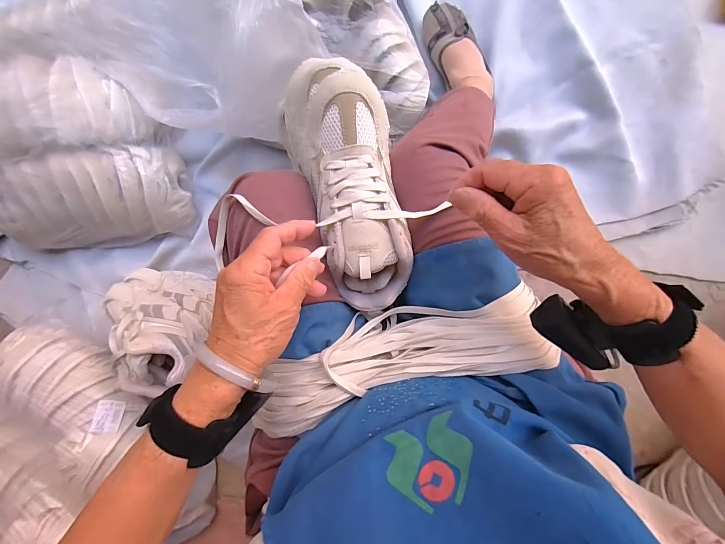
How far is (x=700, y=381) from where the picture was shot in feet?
0.72

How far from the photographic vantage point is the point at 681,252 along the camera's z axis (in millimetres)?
712

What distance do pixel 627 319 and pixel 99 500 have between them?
366mm

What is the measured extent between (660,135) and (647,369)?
0.69 metres

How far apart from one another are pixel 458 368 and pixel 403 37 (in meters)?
0.52

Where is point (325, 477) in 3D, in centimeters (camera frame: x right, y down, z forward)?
(-2.9, 16.2, 26.7)

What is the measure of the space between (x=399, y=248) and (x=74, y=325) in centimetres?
76.9

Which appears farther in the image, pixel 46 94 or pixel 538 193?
pixel 46 94

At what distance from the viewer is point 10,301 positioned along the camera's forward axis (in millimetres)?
721

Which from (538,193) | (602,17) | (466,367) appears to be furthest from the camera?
(602,17)

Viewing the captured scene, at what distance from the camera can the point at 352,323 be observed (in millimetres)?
362

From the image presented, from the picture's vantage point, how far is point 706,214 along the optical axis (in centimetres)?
69.7

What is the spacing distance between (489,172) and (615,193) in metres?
0.61

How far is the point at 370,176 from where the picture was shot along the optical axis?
0.32m

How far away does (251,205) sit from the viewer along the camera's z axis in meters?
0.33

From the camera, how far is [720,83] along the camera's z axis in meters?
0.68

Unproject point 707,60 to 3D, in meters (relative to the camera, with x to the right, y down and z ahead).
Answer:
(0.710, -0.436, 0.683)

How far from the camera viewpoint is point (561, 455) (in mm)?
236

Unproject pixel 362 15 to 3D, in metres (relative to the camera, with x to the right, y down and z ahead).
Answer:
(0.000, -0.409, 0.529)

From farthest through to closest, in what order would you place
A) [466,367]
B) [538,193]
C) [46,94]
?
1. [46,94]
2. [466,367]
3. [538,193]

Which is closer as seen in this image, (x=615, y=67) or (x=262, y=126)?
(x=262, y=126)

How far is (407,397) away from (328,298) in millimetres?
124

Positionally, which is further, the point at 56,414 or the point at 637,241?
the point at 637,241
